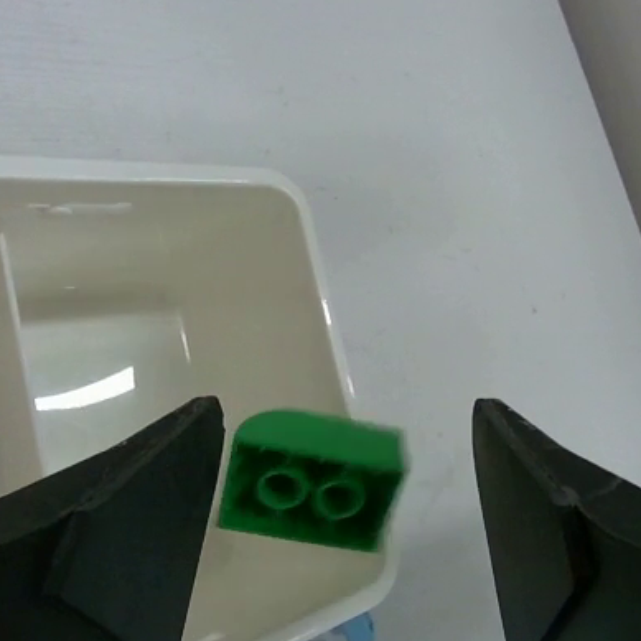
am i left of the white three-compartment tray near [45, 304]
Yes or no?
no

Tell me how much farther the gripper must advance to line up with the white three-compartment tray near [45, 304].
Estimated 3.2 in.

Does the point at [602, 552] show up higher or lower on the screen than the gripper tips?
In the 2D image, the point at [602, 552] appears lower than the gripper tips.

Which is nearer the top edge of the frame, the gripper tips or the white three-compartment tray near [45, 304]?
The white three-compartment tray near [45, 304] is nearer the top of the frame than the gripper tips.

